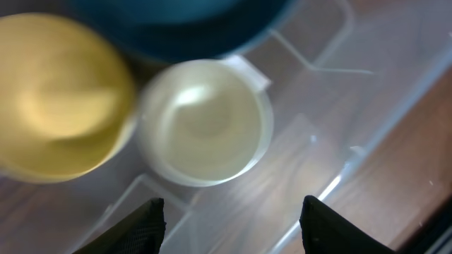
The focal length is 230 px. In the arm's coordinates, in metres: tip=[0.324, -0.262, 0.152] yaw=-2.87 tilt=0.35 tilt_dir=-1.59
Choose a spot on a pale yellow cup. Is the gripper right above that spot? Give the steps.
Pale yellow cup: pixel (68, 92)
Spot straight below the gripper: (211, 140)
Gap right in the picture: about -0.130 m
Gap up in the picture: about 0.050 m
Picture right, in the arm's axes = (cos(yaw), sin(yaw)) = (cos(-2.87), sin(-2.87)) = (-0.963, -0.268)
Picture up, in the arm's axes = (-sin(yaw), cos(yaw)) = (0.268, -0.963)
Move = gap right * picture right + gap up * picture up = -0.130 * (-0.963, -0.268) + 0.050 * (0.268, -0.963) = (0.139, -0.013) m
Goal = tip + move = (0.324, -0.262) + (0.139, -0.013) = (0.463, -0.275) m
Distance to move = sqrt(0.139^2 + (-0.013)^2) = 0.140 m
Lined up (within 0.02 m)? 0.140 >= 0.02, so no
